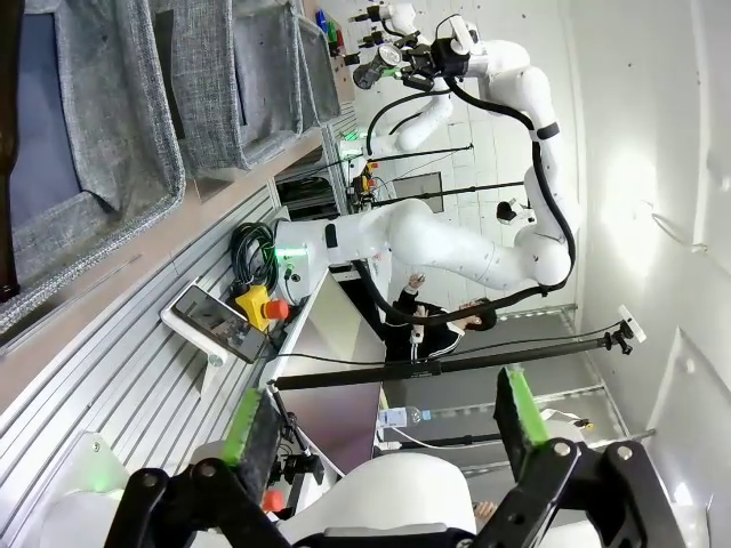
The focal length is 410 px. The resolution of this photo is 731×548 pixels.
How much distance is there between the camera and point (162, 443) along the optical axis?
493 mm

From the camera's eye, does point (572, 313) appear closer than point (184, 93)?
No

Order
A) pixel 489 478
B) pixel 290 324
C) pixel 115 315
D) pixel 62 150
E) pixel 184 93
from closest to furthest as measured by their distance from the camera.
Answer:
pixel 62 150 < pixel 184 93 < pixel 115 315 < pixel 290 324 < pixel 489 478

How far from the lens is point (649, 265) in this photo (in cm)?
226.3

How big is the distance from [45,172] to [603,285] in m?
3.61

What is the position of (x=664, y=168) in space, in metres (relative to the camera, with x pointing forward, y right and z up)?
(1.904, 1.743, 0.653)

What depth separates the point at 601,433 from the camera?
2.54 m

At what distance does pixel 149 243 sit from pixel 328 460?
62.2 centimetres

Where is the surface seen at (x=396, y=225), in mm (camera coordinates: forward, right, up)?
(877, 66, 117)

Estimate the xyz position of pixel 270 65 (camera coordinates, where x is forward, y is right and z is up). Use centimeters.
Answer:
(55.8, -14.6, 32.6)

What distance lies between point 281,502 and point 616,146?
9.781 ft

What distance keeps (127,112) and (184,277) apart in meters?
0.38

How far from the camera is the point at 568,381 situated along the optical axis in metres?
3.11

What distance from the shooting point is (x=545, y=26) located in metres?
2.63

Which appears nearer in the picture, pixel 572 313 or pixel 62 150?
pixel 62 150

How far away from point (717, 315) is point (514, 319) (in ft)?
7.95

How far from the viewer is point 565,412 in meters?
2.83

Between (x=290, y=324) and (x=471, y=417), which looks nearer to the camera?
(x=290, y=324)

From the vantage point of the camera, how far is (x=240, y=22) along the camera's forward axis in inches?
19.87

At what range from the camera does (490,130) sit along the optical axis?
123.08 inches

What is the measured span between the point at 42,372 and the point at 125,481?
0.546 feet

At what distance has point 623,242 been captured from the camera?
8.600 feet

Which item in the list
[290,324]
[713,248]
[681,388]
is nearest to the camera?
[290,324]
